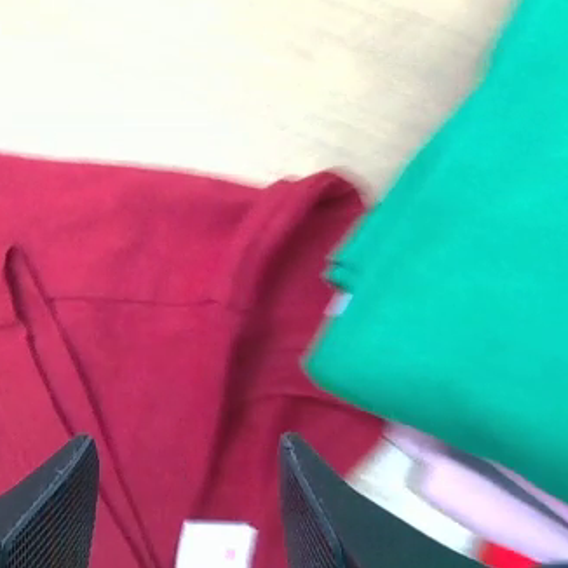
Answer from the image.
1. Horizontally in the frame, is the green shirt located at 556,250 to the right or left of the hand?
right
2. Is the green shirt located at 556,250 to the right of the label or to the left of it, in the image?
right
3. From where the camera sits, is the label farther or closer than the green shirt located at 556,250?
farther
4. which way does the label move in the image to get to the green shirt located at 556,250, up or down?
up
